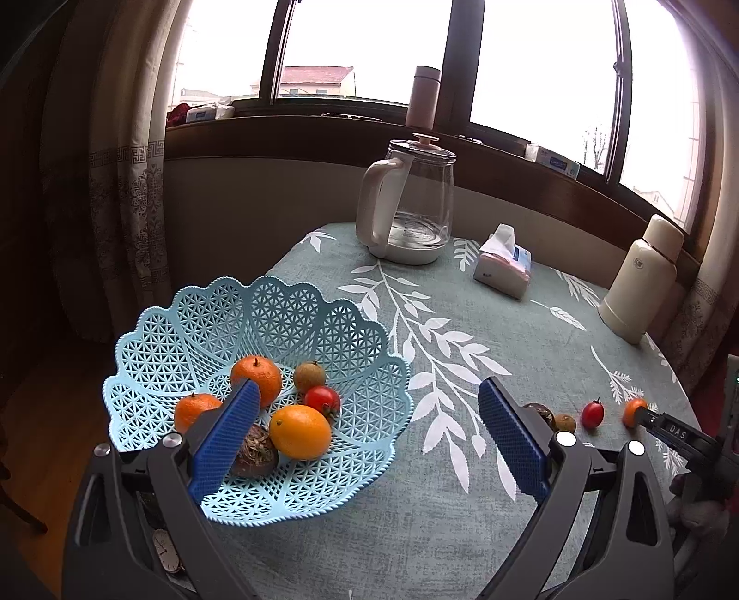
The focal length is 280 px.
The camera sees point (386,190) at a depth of 14.7 inches.
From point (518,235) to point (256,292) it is 24.6 inches.
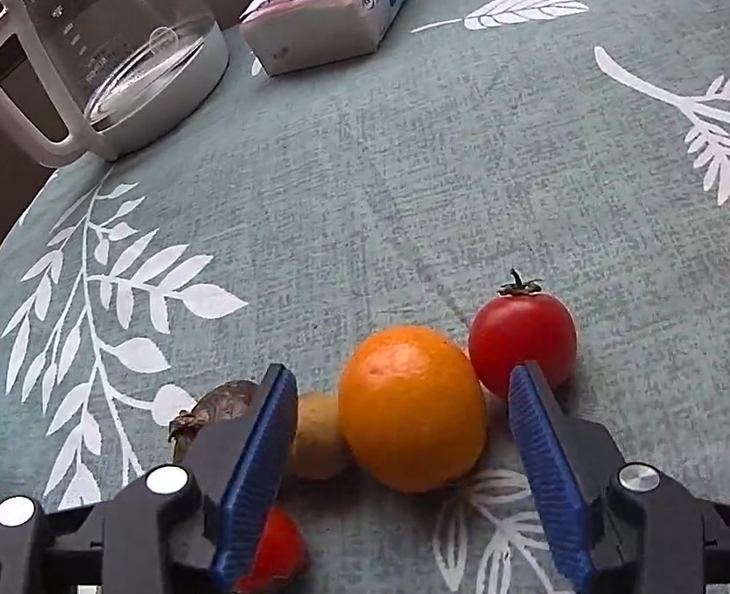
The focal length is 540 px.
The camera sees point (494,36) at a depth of 10.1 inches.
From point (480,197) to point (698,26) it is 5.5 inches.
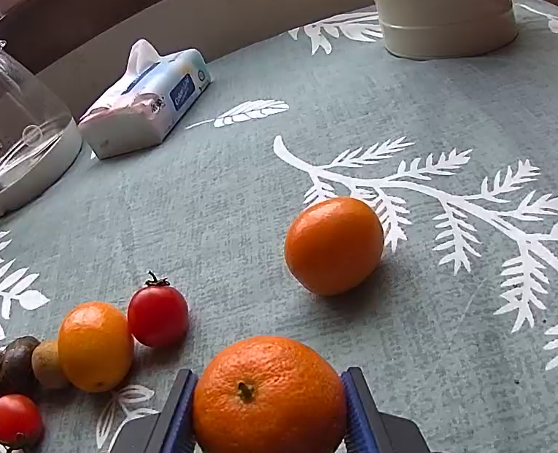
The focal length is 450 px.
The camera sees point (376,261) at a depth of 7.0 inches.
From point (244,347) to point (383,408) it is 2.5 inches.
